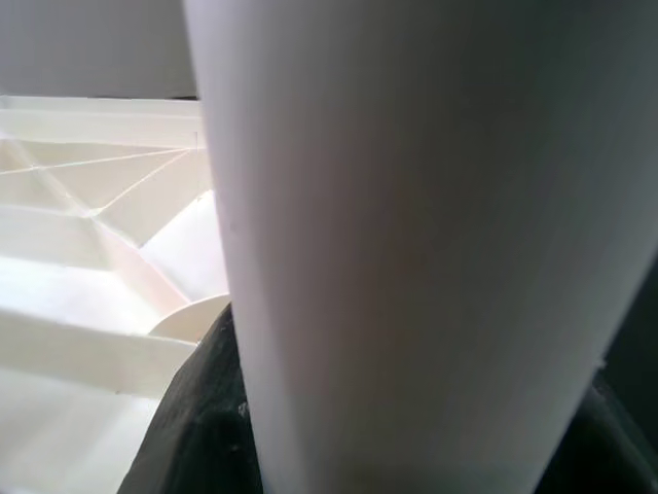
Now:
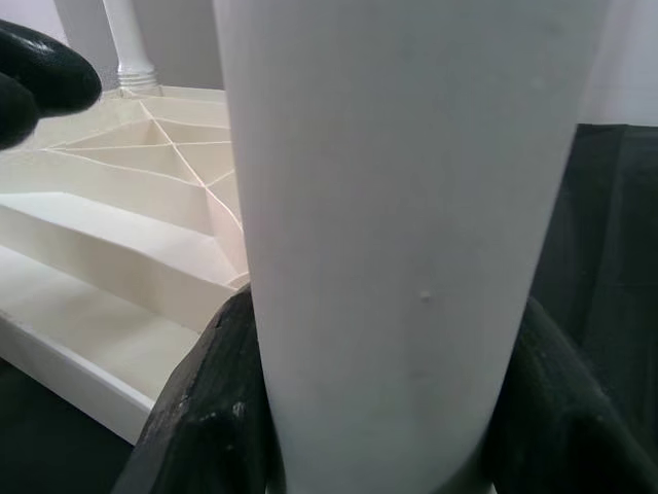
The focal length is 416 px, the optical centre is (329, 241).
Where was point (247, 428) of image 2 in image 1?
on the gripper
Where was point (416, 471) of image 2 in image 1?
out of view
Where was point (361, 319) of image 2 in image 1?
out of view
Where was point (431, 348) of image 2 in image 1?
out of view
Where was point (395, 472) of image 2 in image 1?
out of view
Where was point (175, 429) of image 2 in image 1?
on the gripper
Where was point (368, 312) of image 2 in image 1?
out of view
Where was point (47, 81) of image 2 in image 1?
out of view
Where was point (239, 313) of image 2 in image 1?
on the gripper
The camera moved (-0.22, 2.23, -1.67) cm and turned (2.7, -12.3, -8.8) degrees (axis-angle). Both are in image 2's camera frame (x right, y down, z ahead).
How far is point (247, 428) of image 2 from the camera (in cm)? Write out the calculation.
Same point in image 1: it moves with the camera, so can't triangulate
Depth by eye ≈ 5.7 cm
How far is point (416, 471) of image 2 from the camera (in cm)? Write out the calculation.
Same point in image 1: out of view, so can't triangulate
Depth by eye ≈ 6.0 cm
